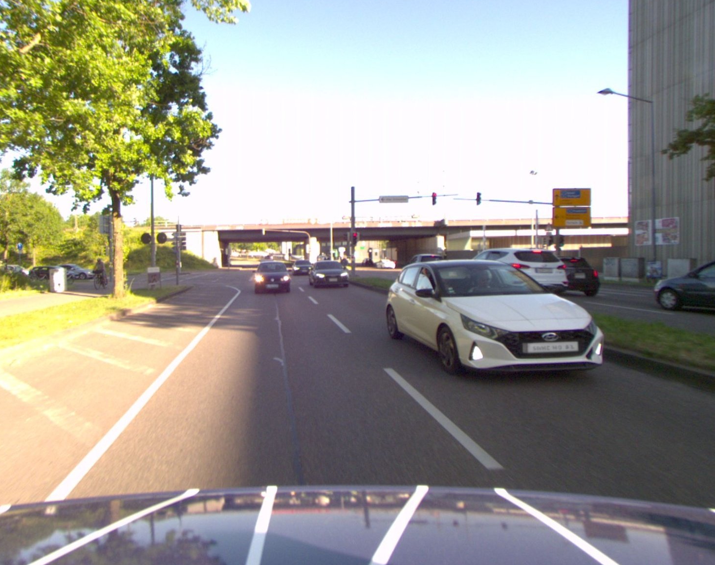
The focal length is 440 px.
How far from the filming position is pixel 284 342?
348 inches

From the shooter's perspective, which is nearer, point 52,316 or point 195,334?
point 195,334

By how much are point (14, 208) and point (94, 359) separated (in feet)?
110

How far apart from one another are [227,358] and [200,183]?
11293mm

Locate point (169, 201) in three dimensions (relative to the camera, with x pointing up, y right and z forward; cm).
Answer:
(268, -627, 1364)

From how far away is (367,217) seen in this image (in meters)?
71.2

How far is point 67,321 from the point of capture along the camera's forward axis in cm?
1074

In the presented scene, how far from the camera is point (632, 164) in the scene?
37.2 meters

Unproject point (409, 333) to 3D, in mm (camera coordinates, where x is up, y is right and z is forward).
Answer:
(-810, 734, 7490)

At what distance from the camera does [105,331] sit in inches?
404

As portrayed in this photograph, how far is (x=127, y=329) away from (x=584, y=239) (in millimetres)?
65983

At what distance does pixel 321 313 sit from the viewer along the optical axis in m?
13.5

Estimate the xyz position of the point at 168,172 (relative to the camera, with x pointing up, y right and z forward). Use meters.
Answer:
(4.17, -7.26, 15.68)

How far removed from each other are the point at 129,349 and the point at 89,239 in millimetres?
67486

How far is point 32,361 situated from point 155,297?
10803 millimetres

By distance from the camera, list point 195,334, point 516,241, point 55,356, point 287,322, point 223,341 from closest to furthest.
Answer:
point 55,356, point 223,341, point 195,334, point 287,322, point 516,241

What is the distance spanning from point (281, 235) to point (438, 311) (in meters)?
68.5

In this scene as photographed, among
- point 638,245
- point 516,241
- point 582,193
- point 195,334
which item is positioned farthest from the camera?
point 516,241

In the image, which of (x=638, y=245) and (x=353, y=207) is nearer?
(x=353, y=207)

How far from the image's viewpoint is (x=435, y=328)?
22.3ft

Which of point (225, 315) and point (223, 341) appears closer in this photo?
point (223, 341)

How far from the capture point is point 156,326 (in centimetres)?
1103

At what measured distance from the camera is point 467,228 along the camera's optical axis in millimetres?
74781
